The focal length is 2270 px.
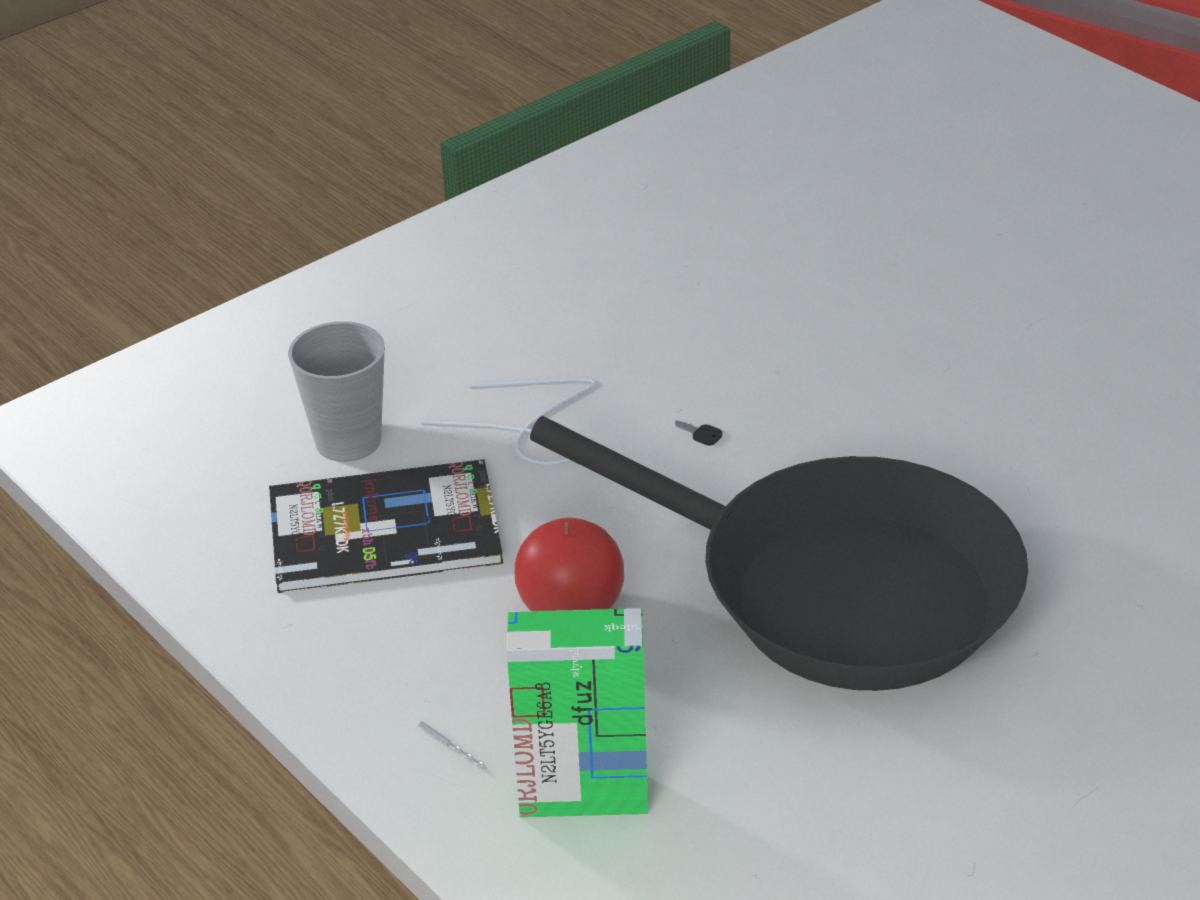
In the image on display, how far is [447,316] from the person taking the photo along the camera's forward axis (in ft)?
6.673

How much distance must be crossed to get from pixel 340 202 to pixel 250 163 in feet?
0.719

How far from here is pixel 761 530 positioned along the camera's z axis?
5.801 feet

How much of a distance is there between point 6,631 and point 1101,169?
5.421ft

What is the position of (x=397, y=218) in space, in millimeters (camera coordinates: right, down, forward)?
(-344, -393, 3857)

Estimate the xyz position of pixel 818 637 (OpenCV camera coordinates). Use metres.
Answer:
(0.163, 0.140, 1.689)

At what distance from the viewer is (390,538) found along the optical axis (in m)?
1.783

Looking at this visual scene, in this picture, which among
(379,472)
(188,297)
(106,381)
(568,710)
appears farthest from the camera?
(188,297)

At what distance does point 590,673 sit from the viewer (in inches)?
58.19

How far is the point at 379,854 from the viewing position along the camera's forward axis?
157.1cm

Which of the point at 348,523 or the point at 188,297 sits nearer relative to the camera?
the point at 348,523

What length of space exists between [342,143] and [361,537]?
2368mm

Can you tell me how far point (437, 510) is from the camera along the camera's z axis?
1.808 metres

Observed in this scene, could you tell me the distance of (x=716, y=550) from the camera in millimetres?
1719

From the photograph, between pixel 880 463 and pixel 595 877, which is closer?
pixel 595 877

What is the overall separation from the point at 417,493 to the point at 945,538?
421 mm

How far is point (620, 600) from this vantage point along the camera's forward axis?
5.689 ft
